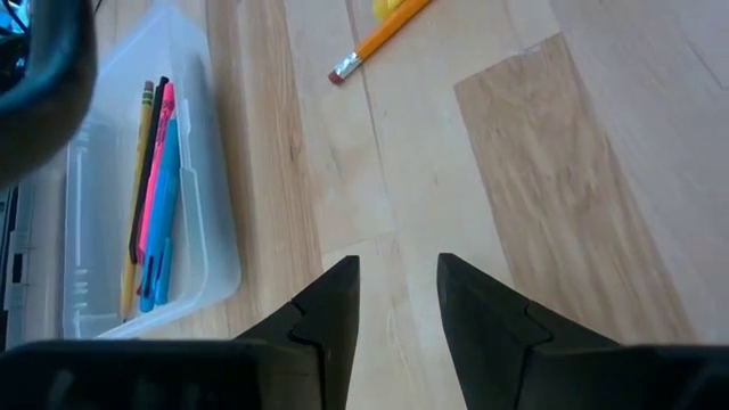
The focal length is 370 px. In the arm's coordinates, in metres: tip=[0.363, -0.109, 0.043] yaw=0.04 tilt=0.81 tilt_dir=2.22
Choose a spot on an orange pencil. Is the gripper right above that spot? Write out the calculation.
Orange pencil: pixel (395, 24)
Where the gripper would land: (455, 285)
Error right in the picture ≈ -0.017 m
Error up in the picture ≈ 0.128 m
Picture right, in the arm's axes = (cos(yaw), sin(yaw)) = (cos(0.04), sin(0.04)) = (0.999, 0.040)
Picture up, in the arm's axes = (-sin(yaw), cos(yaw)) = (-0.040, 0.999)
Move = error right · picture right + error up · picture up = -0.017 · (0.999, 0.040) + 0.128 · (-0.040, 0.999) = (-0.022, 0.127) m
Target = tip + move = (0.363, -0.109) + (-0.022, 0.127) = (0.341, 0.018) m
Distance to move = √((-0.022)² + 0.127²) = 0.129 m
Lined up (within 0.02 m)? 0.129 ≥ 0.02, so no
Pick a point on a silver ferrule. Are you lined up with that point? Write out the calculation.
Silver ferrule: pixel (350, 63)
Where the gripper would land: (455, 285)
Error right in the picture ≈ -0.044 m
Error up in the picture ≈ 0.117 m
Picture right, in the arm's axes = (cos(yaw), sin(yaw)) = (cos(0.04), sin(0.04)) = (0.999, 0.040)
Picture up, in the arm's axes = (-sin(yaw), cos(yaw)) = (-0.040, 0.999)
Move = error right · picture right + error up · picture up = -0.044 · (0.999, 0.040) + 0.117 · (-0.040, 0.999) = (-0.049, 0.115) m
Target = tip + move = (0.363, -0.109) + (-0.049, 0.115) = (0.314, 0.006) m
Distance to move = √((-0.049)² + 0.115²) = 0.125 m
Lined up (within 0.02 m)? 0.125 ≥ 0.02, so no
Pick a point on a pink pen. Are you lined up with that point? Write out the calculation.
Pink pen: pixel (145, 215)
Where the gripper would land: (455, 285)
Error right in the picture ≈ -0.212 m
Error up in the picture ≈ 0.056 m
Picture right, in the arm's axes = (cos(yaw), sin(yaw)) = (cos(0.04), sin(0.04)) = (0.999, 0.040)
Picture up, in the arm's axes = (-sin(yaw), cos(yaw)) = (-0.040, 0.999)
Move = error right · picture right + error up · picture up = -0.212 · (0.999, 0.040) + 0.056 · (-0.040, 0.999) = (-0.214, 0.047) m
Target = tip + move = (0.363, -0.109) + (-0.214, 0.047) = (0.149, -0.062) m
Distance to move = √((-0.214)² + 0.047²) = 0.219 m
Lined up (within 0.02 m)? 0.219 ≥ 0.02, so no
